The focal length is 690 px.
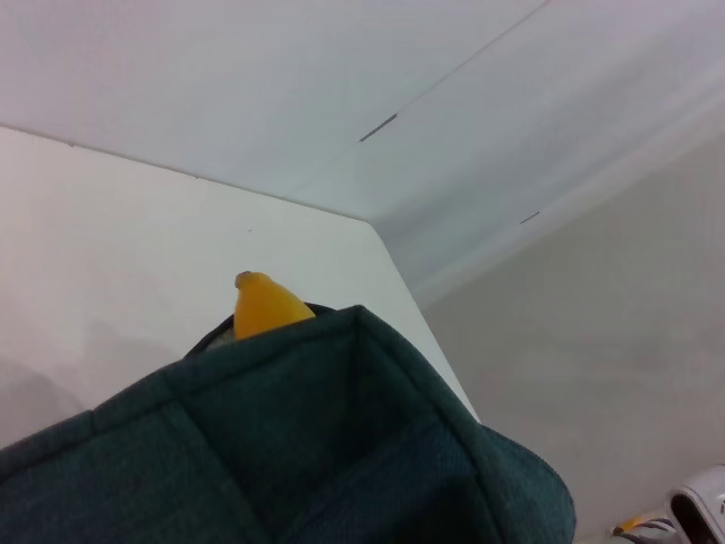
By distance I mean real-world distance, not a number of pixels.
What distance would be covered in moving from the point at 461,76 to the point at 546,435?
1.128m

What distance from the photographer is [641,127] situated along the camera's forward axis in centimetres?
104.0

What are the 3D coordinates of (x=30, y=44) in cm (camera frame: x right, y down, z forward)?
(-17.0, -12.1, 36.4)

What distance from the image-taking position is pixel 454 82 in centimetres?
62.3

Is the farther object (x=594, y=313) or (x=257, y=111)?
(x=594, y=313)

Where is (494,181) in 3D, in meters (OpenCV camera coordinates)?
(0.194, -0.131, 0.965)

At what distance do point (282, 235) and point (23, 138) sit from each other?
0.274 m

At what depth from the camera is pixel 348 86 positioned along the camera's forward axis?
1.794 feet

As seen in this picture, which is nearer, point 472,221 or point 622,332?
point 472,221

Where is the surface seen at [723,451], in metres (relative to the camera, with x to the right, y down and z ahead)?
(0.758, 0.364, 1.436)

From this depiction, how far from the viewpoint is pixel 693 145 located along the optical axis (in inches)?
53.15

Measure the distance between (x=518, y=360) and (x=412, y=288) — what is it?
0.344 m

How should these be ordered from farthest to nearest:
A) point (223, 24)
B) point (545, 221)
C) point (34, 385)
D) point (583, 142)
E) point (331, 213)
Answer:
1. point (545, 221)
2. point (583, 142)
3. point (331, 213)
4. point (223, 24)
5. point (34, 385)

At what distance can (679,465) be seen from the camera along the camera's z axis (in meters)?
1.469

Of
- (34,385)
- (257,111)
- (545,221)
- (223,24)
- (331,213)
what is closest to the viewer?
(34,385)

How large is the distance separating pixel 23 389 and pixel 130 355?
0.076m

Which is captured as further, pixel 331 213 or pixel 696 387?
pixel 696 387

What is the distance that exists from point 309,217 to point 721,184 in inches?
39.82

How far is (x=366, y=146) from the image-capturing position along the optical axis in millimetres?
668

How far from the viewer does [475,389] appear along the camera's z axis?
5.233 ft

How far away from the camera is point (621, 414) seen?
149.9 cm

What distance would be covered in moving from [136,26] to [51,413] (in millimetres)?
213

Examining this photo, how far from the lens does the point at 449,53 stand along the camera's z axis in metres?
0.572
